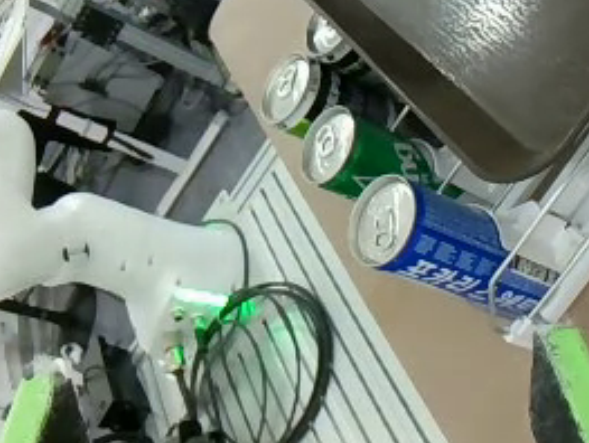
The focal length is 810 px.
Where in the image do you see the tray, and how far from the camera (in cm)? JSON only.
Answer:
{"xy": [509, 16], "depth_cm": 37.8}

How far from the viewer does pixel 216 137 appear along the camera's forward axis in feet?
9.643

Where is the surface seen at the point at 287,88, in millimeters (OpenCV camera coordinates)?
(-5, -90, 549)

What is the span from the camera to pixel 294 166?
79.2cm

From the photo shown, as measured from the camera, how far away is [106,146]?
3165 millimetres

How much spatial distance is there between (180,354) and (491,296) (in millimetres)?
651

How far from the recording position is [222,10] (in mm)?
1062

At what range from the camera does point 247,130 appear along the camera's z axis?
2.777 m

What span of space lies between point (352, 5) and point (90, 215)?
57.6 centimetres

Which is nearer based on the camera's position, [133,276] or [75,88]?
[133,276]

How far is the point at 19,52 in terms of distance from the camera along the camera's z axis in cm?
272.5

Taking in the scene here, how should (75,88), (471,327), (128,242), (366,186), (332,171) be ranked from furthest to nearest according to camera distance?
(75,88) → (128,242) → (471,327) → (332,171) → (366,186)

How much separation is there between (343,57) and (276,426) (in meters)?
0.537

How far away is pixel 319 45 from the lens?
0.529 meters

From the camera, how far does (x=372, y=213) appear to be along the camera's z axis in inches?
17.47

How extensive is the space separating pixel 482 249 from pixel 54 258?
63.7cm

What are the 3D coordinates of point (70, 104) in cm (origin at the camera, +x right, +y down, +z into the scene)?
(-97.4, -49.4, 340.7)

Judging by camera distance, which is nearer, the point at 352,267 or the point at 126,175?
the point at 352,267
